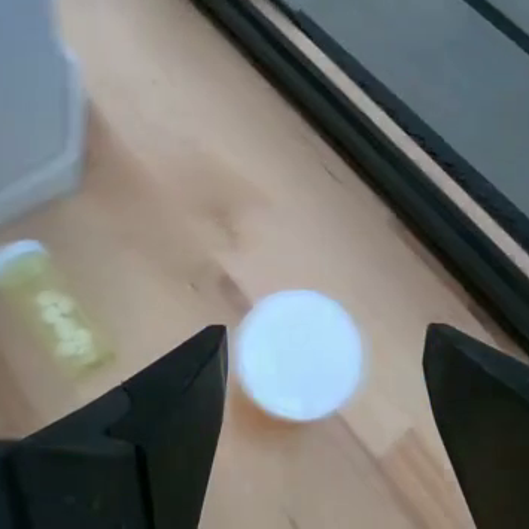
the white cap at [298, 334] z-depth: 16.6 centimetres.
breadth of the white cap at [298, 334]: 4.2 centimetres.
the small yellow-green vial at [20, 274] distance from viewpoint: 22.5 centimetres.
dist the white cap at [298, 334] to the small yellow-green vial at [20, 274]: 14.3 centimetres.
